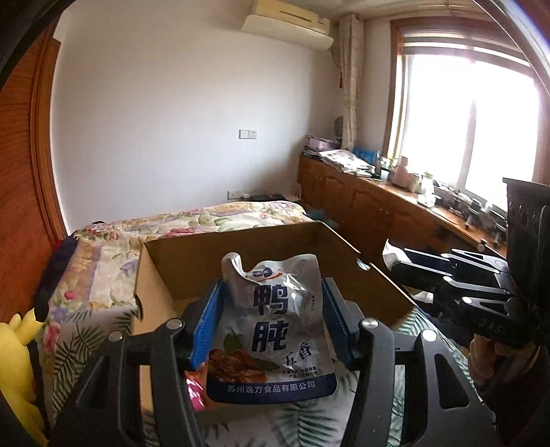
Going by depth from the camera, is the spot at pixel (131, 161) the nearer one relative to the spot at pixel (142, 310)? No.
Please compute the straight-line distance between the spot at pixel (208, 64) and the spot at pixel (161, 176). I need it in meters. 1.1
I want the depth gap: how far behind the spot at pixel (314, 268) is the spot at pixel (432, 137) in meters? 1.2
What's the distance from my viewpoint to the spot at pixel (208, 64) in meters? 1.4
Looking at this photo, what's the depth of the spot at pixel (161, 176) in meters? 1.7
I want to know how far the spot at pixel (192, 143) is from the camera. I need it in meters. 1.7
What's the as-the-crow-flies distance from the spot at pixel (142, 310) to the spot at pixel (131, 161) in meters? 1.8
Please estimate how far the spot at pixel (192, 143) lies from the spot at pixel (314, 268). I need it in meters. 1.9
